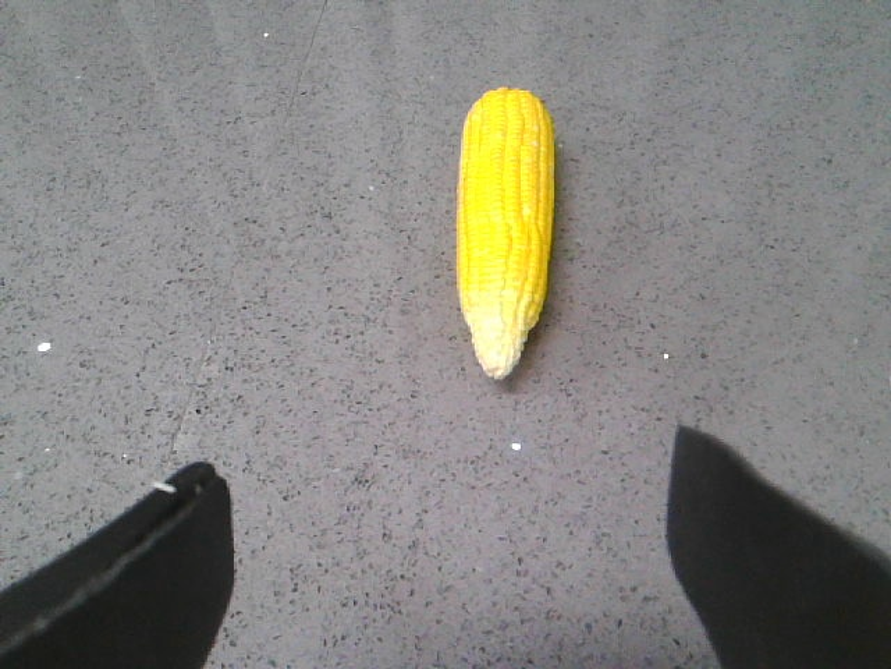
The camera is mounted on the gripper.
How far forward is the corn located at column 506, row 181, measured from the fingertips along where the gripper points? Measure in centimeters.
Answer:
Roughly 24.1 cm ahead of the tips.
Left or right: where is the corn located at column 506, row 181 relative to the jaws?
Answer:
From what I can see, right.
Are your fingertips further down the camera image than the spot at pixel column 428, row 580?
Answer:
No.
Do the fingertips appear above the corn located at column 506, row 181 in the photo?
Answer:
No.
